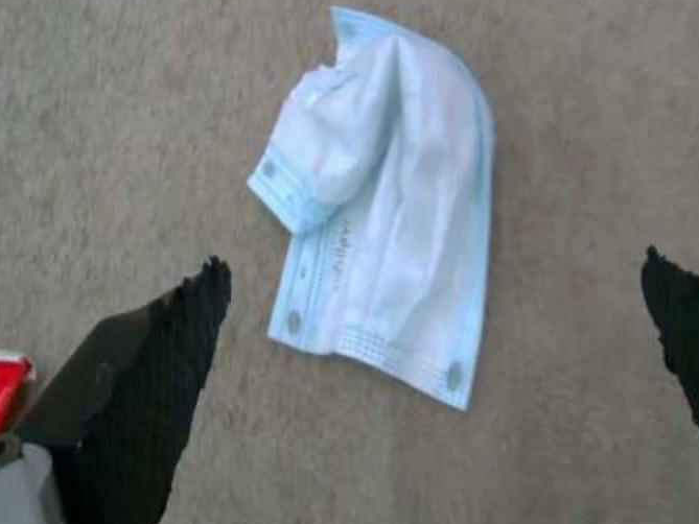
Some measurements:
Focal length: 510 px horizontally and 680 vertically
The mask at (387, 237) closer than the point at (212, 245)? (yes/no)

yes

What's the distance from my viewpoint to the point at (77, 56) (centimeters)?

about 27.6 centimeters

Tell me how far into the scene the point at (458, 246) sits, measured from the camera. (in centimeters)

about 18.0 centimeters

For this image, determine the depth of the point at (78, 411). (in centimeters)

about 8.0 centimeters

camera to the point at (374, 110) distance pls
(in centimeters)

about 18.5 centimeters

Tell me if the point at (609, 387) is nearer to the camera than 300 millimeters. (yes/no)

yes

